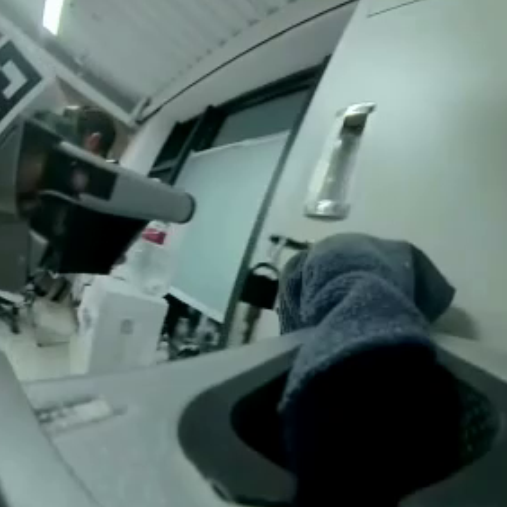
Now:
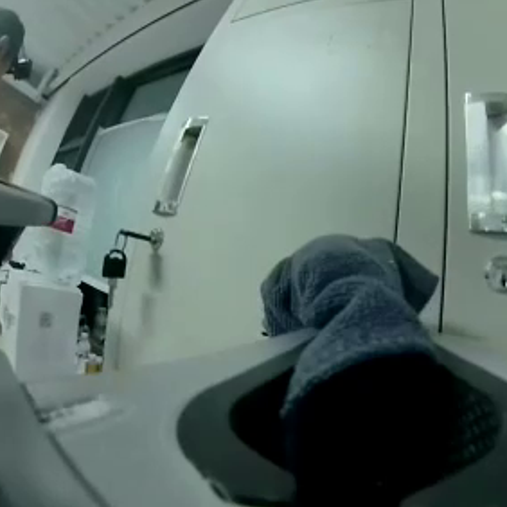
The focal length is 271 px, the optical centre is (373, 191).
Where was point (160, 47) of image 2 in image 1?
[250, 78]
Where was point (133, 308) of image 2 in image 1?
hidden
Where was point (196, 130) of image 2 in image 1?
[359, 120]
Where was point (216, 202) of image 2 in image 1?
[412, 205]
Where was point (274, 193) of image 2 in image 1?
out of view
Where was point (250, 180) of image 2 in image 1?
[467, 174]
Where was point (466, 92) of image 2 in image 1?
out of view
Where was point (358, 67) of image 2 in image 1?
out of view
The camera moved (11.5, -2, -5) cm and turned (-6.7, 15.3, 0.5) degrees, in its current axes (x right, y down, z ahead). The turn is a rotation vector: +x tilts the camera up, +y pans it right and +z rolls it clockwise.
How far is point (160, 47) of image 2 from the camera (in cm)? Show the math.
Match in image 1: (250, 78)
Lens distortion: too large to triangulate
Depth by eye: about 176.6 cm
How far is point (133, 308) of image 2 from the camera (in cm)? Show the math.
Match in image 1: hidden, so can't triangulate
Depth by eye: about 19.9 cm
